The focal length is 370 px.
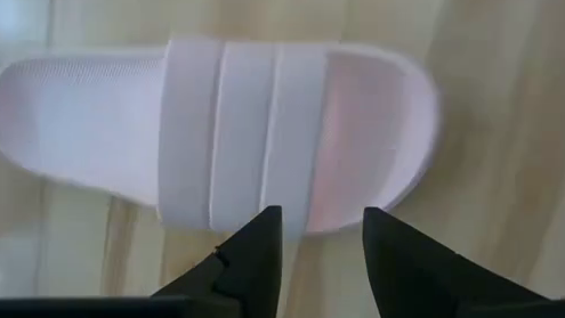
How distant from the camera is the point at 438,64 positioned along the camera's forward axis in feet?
0.660

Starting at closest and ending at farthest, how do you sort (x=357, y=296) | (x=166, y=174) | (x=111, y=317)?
(x=111, y=317)
(x=166, y=174)
(x=357, y=296)

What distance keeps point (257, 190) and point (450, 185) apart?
11.3 cm

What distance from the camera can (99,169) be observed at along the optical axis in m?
0.228

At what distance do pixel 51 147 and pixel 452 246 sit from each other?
9.88 inches

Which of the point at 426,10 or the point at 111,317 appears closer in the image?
the point at 111,317

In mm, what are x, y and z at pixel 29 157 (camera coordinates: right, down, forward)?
(-159, -1, 233)

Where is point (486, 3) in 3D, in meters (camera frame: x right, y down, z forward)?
(0.108, -0.082, 0.191)

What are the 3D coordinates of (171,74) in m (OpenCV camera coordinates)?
(-0.049, -0.037, 0.164)

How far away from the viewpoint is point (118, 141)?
0.223m

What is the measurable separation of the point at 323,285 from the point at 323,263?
1.5 cm

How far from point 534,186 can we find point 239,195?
6.36 inches

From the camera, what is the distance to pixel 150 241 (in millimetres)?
261

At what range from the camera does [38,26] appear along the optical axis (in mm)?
252

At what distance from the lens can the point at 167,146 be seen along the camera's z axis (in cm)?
16.9

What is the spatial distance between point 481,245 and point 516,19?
0.126 metres

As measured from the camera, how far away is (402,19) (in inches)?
7.94

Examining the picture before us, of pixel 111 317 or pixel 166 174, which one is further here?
pixel 166 174

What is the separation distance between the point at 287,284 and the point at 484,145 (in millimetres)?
147

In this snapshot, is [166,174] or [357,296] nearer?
[166,174]

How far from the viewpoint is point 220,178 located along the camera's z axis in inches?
6.88

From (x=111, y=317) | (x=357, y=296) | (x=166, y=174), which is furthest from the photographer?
(x=357, y=296)

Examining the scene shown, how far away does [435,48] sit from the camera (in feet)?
0.657
